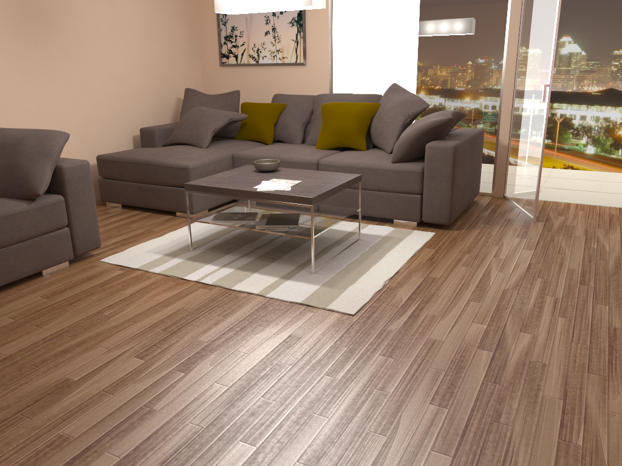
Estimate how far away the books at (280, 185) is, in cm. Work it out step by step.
Edge pixels: (254, 188), (301, 181)
True span ≈ 35.6 cm
Span in pixels = √((301 - 254)² + (188 - 181)²) = 48 px
Focal length ≈ 540 px
Distance = focal length · true span / span in pixels = 540 · 35.6 / 48 = 400.5 cm
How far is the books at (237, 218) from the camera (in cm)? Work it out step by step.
Edge pixels: (212, 218), (256, 218)
True span ≈ 34.9 cm
Span in pixels = 256 - 212 = 44 px
Distance = focal length · true span / span in pixels = 540 · 34.9 / 44 = 428.3 cm
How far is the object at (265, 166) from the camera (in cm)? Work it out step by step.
Edge pixels: (253, 164), (280, 164)
True span ≈ 22.1 cm
Span in pixels = 280 - 253 = 27 px
Distance = focal length · true span / span in pixels = 540 · 22.1 / 27 = 442.0 cm
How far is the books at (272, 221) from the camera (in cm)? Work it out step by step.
Edge pixels: (257, 221), (292, 221)
True span ≈ 26.6 cm
Span in pixels = 292 - 257 = 35 px
Distance = focal length · true span / span in pixels = 540 · 26.6 / 35 = 410.4 cm
